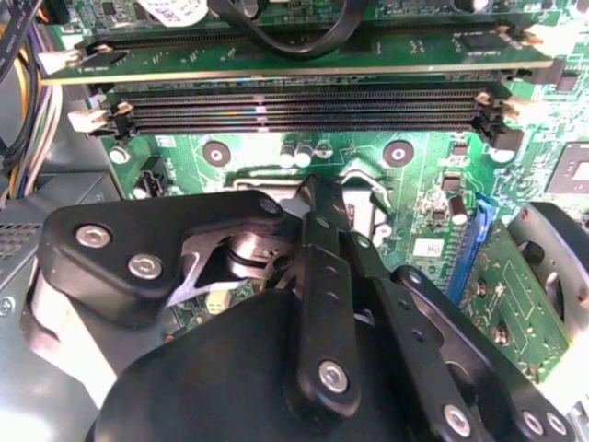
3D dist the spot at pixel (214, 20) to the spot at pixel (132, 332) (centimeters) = 9.8
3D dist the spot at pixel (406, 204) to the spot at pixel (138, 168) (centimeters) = 12.0
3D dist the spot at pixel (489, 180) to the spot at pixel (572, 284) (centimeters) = 5.6
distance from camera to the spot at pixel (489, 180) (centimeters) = 14.7
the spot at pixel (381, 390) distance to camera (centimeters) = 7.4
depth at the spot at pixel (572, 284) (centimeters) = 10.2
